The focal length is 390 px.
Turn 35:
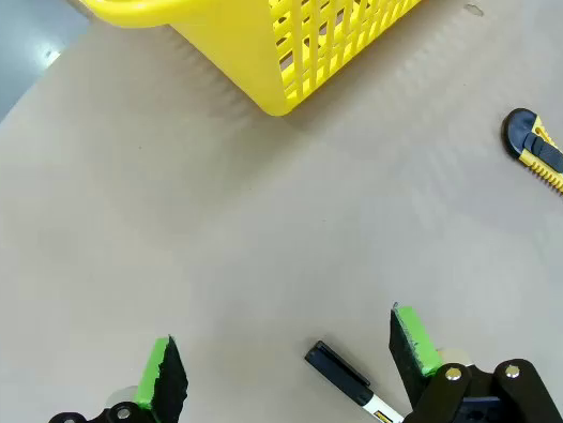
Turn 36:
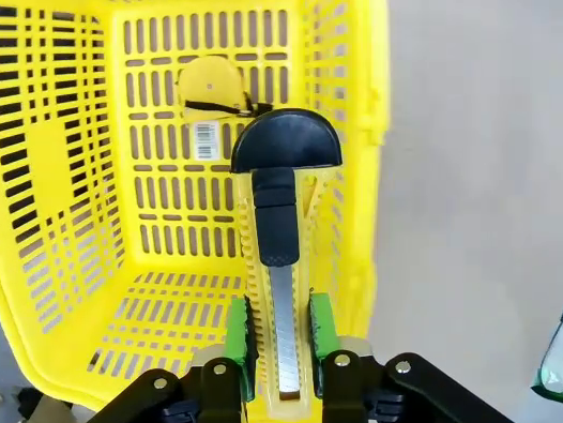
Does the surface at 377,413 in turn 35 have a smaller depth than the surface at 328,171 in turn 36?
no

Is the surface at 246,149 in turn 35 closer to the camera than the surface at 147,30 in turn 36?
yes

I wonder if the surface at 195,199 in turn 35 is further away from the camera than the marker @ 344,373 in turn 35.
yes

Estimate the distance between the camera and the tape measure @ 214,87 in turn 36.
roughly 33.0 cm

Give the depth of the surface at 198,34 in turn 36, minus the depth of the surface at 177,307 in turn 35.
8.1 cm

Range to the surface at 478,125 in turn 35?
roughly 24.1 cm

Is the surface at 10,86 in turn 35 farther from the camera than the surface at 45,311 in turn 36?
yes

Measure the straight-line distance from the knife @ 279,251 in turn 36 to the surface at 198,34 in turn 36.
roughly 28.7 cm

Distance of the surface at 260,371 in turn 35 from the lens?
roughly 24.1 cm

